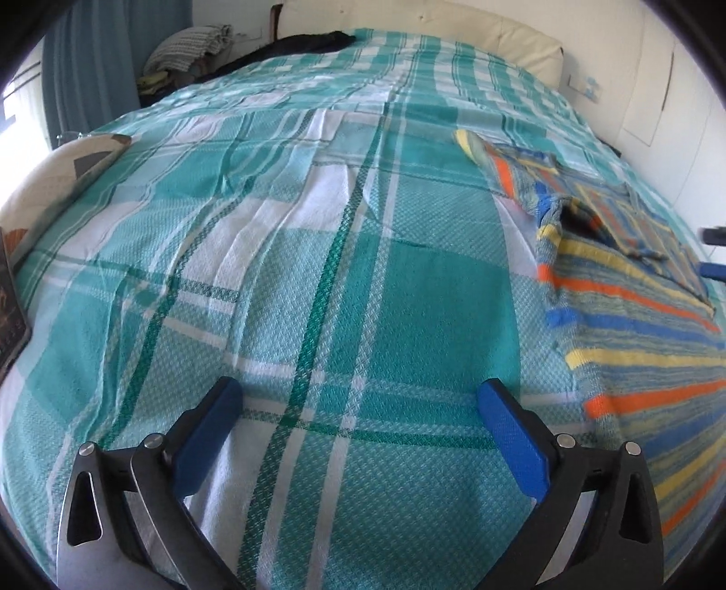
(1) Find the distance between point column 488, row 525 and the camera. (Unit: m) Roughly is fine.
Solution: approx. 0.06 m
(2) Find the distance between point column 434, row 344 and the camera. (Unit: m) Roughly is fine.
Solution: approx. 0.10 m
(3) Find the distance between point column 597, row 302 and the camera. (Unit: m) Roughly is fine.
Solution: approx. 0.12 m
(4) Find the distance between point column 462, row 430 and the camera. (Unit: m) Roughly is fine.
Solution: approx. 0.08 m
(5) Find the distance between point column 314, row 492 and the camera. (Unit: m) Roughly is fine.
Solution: approx. 0.07 m
